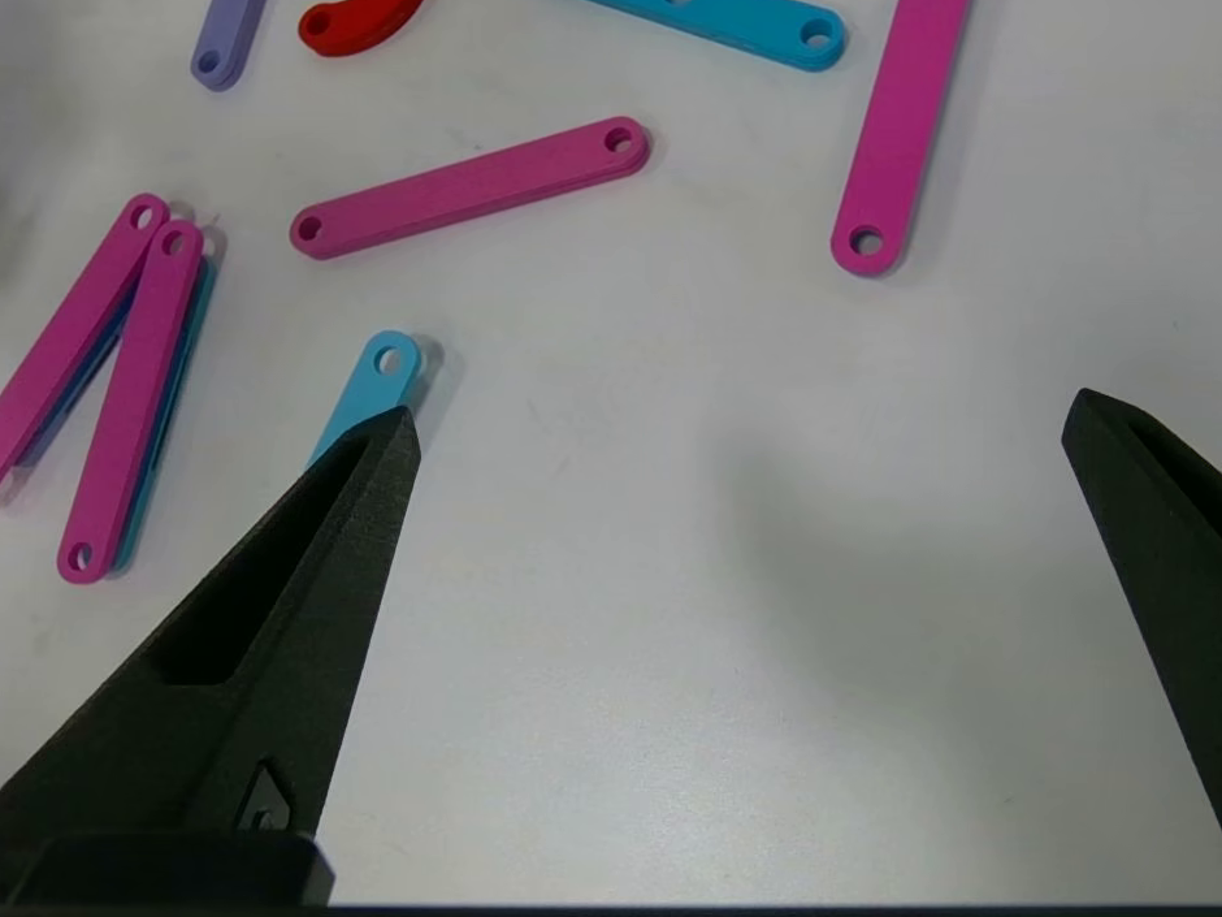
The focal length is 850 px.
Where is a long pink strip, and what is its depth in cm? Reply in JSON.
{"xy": [898, 125], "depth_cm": 24.5}
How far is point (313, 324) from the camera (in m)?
0.290
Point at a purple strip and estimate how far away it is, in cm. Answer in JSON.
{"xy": [226, 26], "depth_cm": 32.2}
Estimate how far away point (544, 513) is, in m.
0.255
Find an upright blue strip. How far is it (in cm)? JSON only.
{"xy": [372, 384], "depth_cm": 26.5}
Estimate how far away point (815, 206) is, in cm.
25.8
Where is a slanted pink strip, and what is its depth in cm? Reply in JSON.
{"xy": [472, 186], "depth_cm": 27.9}
